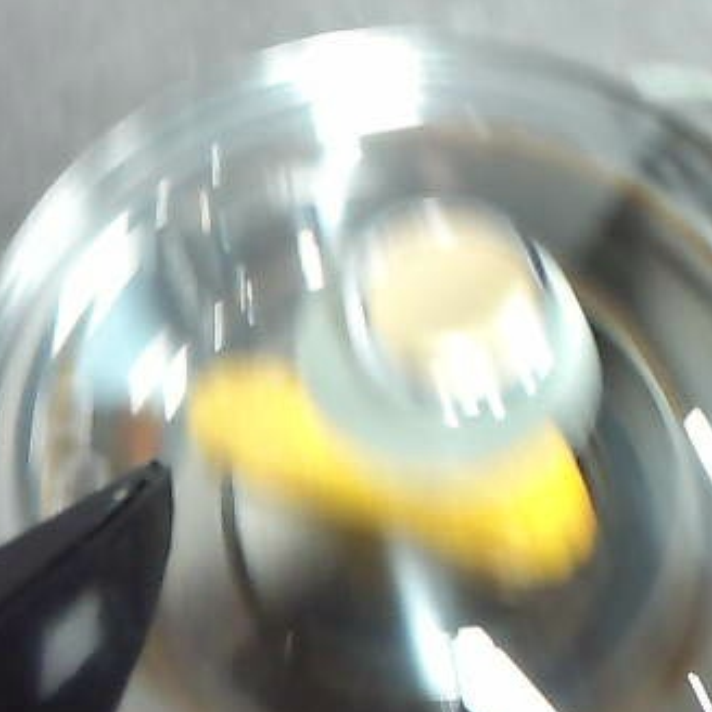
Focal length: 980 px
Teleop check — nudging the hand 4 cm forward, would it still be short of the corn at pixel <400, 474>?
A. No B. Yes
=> B.
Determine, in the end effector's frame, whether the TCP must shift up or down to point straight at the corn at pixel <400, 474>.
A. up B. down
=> B.
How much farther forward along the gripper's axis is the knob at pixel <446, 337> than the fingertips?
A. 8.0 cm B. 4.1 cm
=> A.
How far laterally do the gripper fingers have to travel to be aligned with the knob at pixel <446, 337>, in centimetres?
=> Left by 0.2 cm
